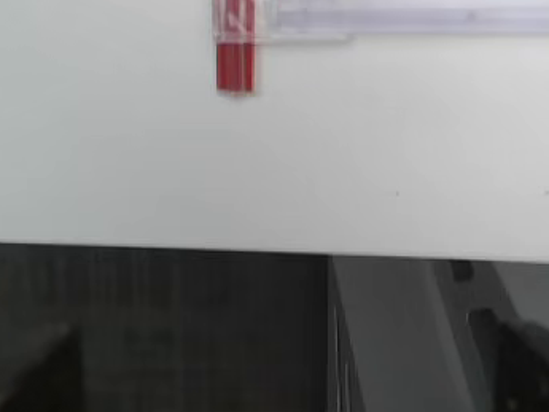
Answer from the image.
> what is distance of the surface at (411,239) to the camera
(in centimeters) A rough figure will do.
The depth is 23 cm.
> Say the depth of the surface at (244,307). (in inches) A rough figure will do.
Depth: 42 in.
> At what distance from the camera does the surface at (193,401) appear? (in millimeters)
1137 mm or so.
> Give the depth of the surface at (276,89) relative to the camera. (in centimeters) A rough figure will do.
22 cm.
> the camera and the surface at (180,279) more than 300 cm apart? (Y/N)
N
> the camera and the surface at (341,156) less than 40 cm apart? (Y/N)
Y
